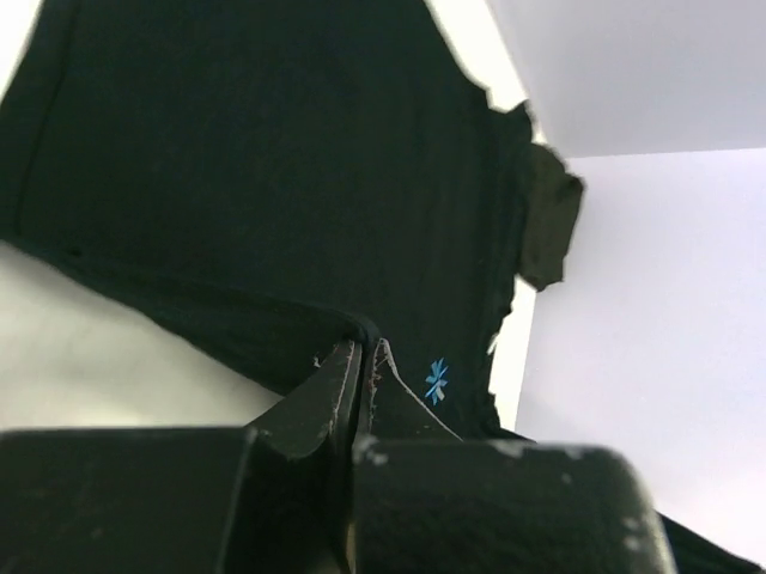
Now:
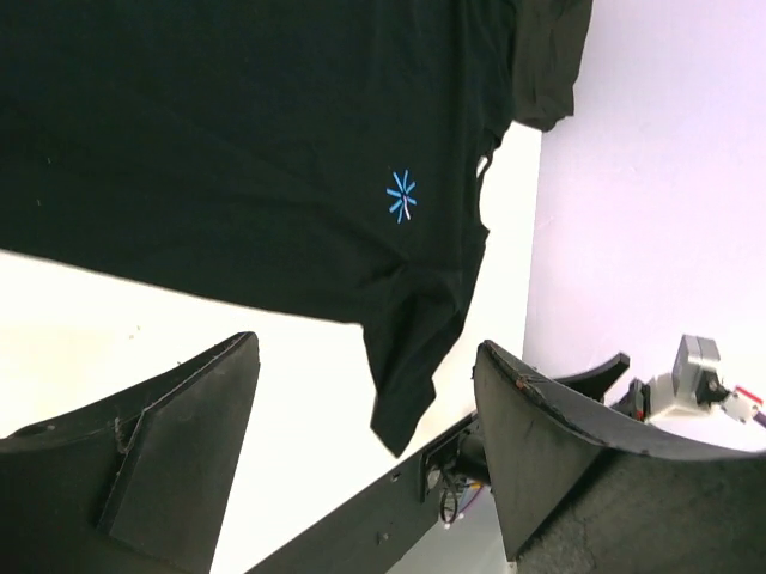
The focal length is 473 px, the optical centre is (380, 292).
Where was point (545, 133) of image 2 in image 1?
[538, 292]
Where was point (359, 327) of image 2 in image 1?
hidden
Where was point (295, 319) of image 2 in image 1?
hidden
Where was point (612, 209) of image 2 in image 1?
[592, 367]
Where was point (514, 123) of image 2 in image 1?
[517, 278]
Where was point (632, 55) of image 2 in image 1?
[611, 243]
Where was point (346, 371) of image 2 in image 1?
hidden
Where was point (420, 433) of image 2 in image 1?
hidden
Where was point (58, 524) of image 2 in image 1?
on the gripper
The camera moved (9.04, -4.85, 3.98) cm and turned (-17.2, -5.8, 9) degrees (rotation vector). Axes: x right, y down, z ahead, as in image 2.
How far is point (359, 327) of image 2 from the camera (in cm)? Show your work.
Same point in image 1: hidden, so can't triangulate
Depth ≈ 45.6 cm
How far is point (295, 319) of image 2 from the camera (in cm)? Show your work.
Same point in image 1: hidden, so can't triangulate
Depth ≈ 38.5 cm
